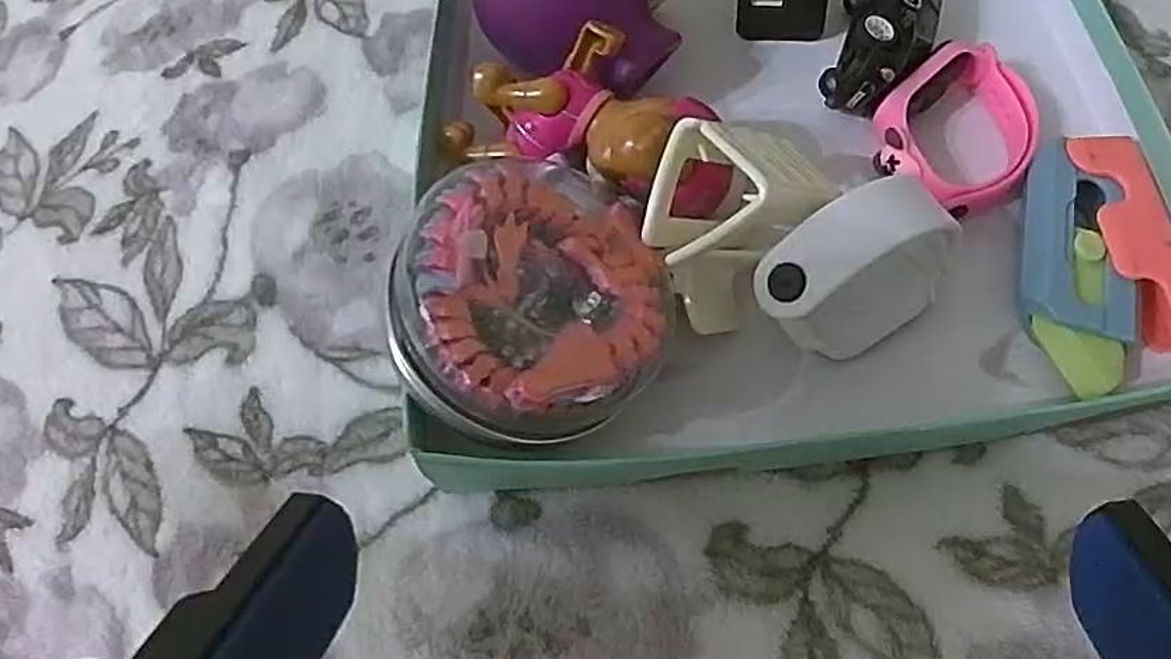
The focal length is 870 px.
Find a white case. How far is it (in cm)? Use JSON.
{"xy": [852, 277], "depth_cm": 19.9}
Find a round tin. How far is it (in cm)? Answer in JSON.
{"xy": [528, 305], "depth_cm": 19.6}
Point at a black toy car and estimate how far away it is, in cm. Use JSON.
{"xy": [881, 23], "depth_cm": 25.6}
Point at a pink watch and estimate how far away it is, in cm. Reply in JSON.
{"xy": [958, 114], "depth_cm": 28.0}
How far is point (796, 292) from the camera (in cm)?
20.2
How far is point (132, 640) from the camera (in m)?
0.182
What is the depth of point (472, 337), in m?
0.188
